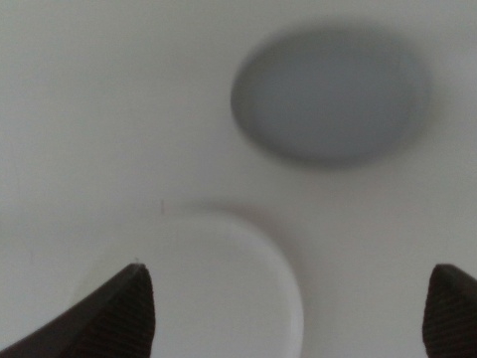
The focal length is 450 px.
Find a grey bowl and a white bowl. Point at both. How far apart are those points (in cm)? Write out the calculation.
Grey bowl: at (329, 94), depth: about 43.8 cm
White bowl: at (220, 292), depth: about 35.7 cm
Offset in the image plane: about 19.9 cm
Depth offset = 43.8 - 35.7 = 8.1 cm
Distance = sqrt(offset in the image plane^2 + depth offset^2) = sqrt(19.9^2 + 8.1^2) = 21.5 cm
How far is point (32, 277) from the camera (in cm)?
39.1
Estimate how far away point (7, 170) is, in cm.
45.6
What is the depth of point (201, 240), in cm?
38.2
